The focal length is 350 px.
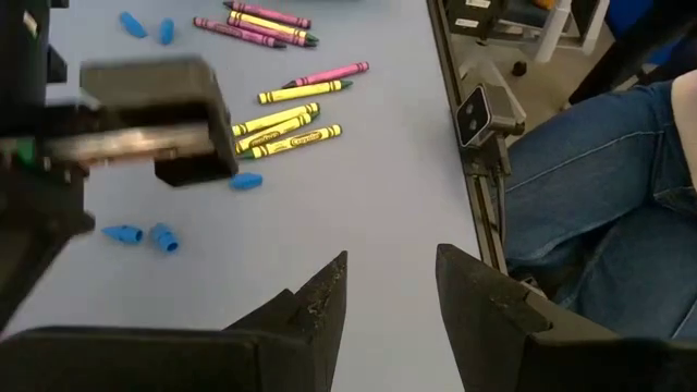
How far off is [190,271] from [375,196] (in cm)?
15.0

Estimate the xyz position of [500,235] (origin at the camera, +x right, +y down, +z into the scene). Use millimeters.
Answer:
(127, 31, 300)

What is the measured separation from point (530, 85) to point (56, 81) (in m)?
1.796

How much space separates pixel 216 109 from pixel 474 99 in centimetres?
25.7

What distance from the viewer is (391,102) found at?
0.347m

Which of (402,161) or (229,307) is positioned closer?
(229,307)

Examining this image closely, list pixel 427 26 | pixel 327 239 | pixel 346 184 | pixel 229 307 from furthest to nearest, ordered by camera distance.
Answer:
pixel 427 26
pixel 346 184
pixel 327 239
pixel 229 307

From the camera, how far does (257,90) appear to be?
0.321m

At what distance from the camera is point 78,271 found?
8.94 inches

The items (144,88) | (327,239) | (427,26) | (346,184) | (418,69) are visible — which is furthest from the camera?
(427,26)

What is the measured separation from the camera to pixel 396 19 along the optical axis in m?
0.408

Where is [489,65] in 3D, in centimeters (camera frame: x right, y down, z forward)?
(58.5, -56.9, 148.9)

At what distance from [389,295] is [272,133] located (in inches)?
6.35

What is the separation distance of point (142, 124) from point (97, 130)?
0.013m

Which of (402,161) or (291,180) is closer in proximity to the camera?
(291,180)

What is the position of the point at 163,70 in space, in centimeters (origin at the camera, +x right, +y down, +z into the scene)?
(-5.0, -3.4, 9.3)

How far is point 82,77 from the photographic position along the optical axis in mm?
88

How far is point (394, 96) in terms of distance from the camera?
0.351 metres

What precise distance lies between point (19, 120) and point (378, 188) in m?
0.230

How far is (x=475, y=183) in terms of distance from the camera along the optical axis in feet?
1.062

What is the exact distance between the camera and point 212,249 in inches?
9.82

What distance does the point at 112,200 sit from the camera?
252 mm

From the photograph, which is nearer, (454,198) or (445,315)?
(445,315)
